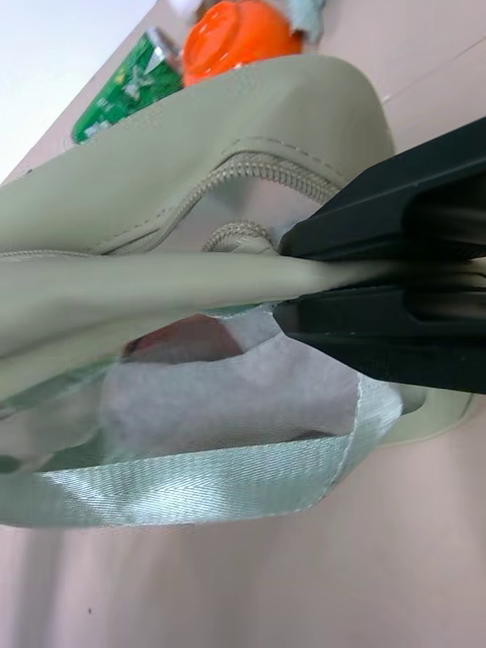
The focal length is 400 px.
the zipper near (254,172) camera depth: 9 cm
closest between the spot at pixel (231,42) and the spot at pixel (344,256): the spot at pixel (344,256)
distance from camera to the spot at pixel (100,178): 10 cm
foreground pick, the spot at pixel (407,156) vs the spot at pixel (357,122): the spot at pixel (407,156)
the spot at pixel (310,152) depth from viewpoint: 9 cm
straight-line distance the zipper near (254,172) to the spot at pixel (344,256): 3 cm
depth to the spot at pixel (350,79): 9 cm
